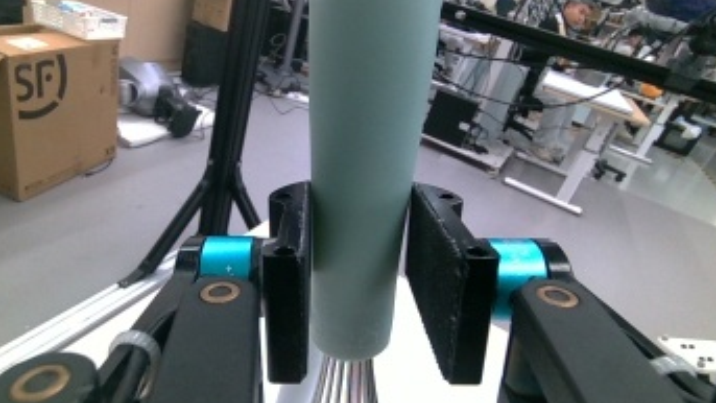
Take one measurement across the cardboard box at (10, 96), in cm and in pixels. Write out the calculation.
Real span: about 57.7 cm
Endpoints: (10, 28), (10, 195)
Span in the image = 195 - 28 = 167 px
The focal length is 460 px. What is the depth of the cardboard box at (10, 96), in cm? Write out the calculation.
Distance from the camera = focal length * real span / span in the image = 460 * 57.7 / 167 = 158.9 cm
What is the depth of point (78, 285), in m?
1.364
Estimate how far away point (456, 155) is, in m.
3.193
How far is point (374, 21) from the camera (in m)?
0.080
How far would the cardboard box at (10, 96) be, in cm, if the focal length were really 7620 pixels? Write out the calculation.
Distance from the camera = focal length * real span / span in the image = 7620 * 57.7 / 167 = 2632.8 cm
